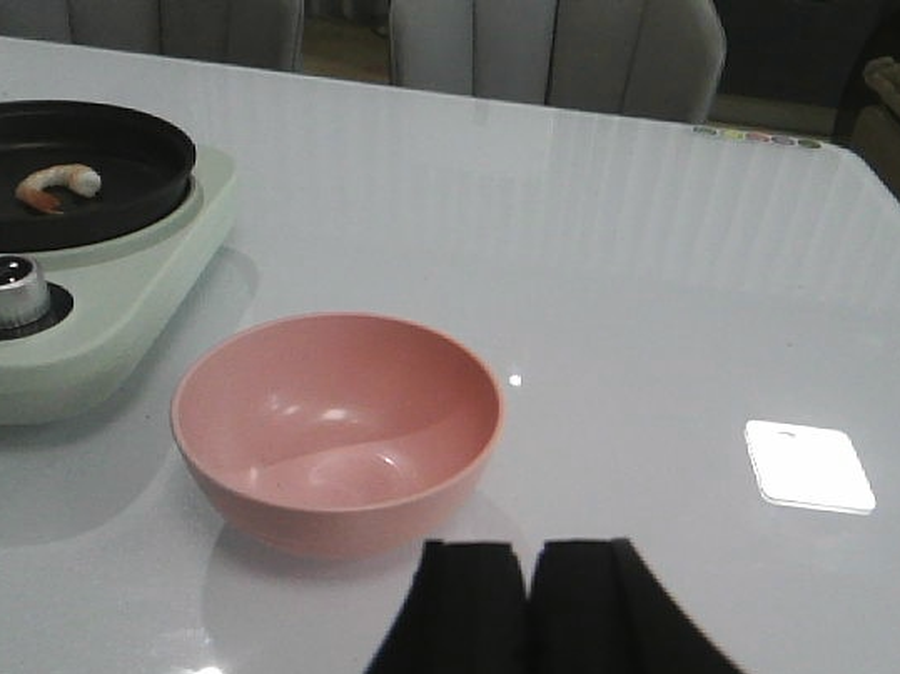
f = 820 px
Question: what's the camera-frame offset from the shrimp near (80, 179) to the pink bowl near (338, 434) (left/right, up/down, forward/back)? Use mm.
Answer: right 159 mm, down 139 mm, back 73 mm

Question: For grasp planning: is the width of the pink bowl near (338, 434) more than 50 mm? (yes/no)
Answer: yes

